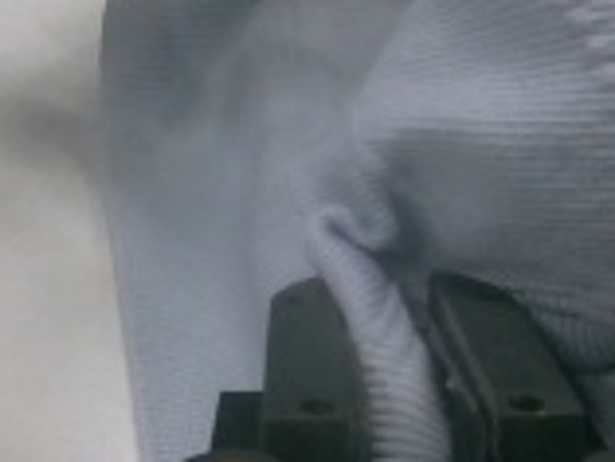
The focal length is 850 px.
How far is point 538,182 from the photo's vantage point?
8.8 cm

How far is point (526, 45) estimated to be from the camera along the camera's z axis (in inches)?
3.52

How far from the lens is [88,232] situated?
18.5cm

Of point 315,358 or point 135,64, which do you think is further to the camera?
point 135,64

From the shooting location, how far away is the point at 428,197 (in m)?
0.10

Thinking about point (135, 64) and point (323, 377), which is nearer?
point (323, 377)

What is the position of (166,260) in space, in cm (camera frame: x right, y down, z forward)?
(-2.8, 0.6, 17.1)

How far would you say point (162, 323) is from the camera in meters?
0.16

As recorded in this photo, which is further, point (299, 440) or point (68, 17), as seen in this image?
point (68, 17)

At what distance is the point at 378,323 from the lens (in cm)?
9.6

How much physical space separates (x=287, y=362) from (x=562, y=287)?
0.106ft

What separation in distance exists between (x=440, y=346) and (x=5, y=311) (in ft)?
0.35

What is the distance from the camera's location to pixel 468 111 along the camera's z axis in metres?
0.09

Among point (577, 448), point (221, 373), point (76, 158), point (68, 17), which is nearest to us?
point (577, 448)

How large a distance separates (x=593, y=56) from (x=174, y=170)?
0.396 feet

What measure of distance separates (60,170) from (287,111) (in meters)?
0.06

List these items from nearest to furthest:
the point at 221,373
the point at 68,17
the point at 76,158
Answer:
the point at 221,373 < the point at 76,158 < the point at 68,17

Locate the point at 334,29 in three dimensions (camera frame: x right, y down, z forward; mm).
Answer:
(6, -46, 198)

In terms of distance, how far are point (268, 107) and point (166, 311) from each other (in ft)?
0.17

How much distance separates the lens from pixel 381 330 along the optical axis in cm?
9.5

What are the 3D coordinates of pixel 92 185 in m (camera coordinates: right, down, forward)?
(-0.049, -0.010, 0.197)

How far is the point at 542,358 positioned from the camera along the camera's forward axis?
0.272 feet
